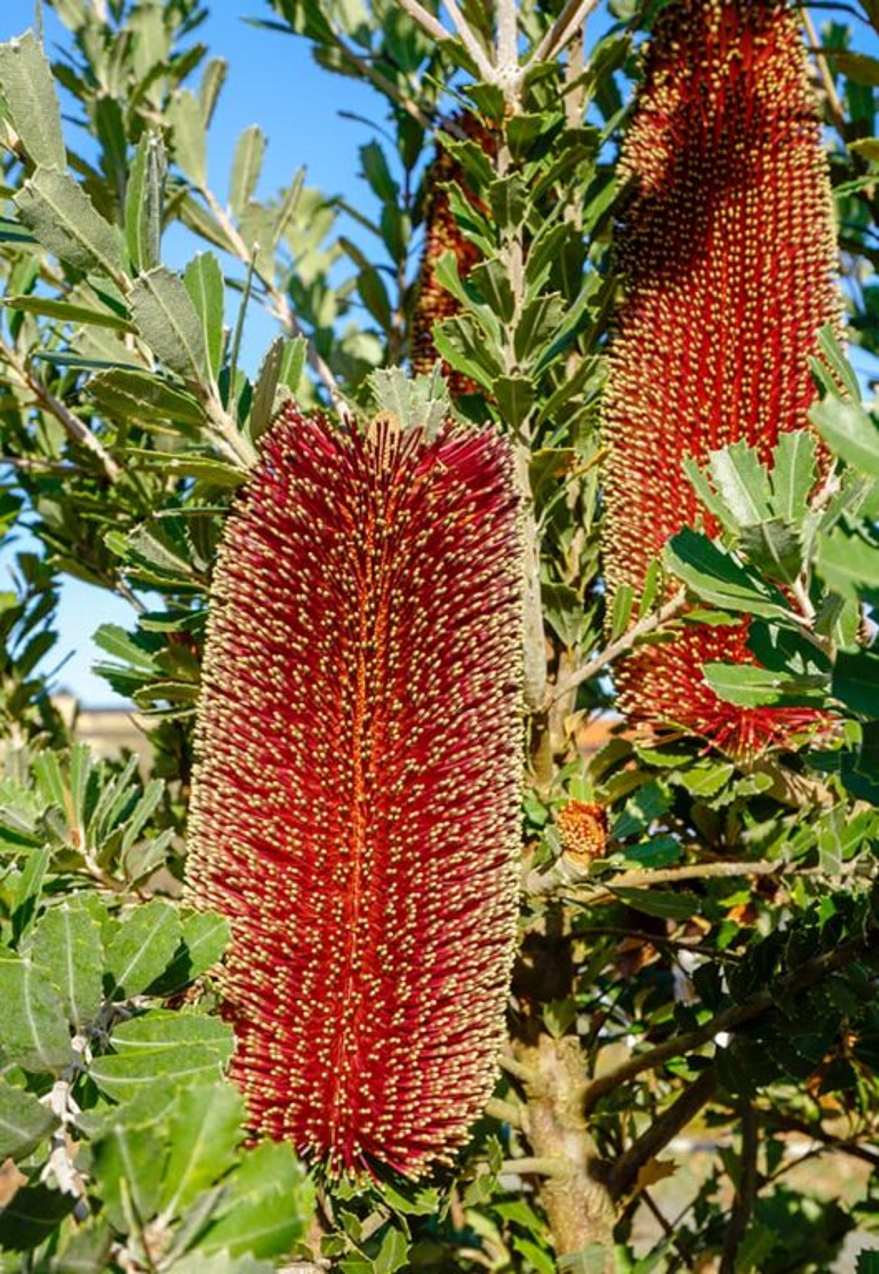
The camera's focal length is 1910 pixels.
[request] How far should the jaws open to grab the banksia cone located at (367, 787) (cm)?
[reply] 9.3 cm
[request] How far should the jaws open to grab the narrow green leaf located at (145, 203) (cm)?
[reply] 1.1 cm
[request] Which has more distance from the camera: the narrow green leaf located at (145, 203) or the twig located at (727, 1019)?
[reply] The twig
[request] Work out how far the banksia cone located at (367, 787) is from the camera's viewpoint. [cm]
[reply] 57.2 cm
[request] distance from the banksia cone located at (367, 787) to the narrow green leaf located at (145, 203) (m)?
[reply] 0.184 m
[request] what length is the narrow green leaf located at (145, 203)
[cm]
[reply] 4.1 cm
